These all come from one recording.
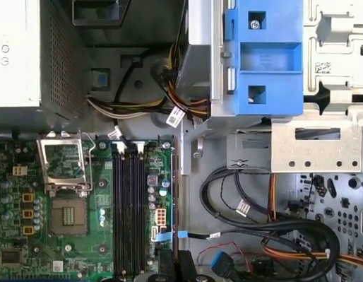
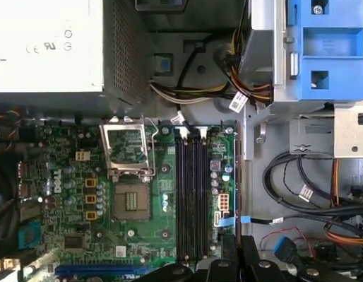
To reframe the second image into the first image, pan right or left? Right
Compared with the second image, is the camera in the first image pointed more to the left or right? Right
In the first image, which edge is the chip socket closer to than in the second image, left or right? Left
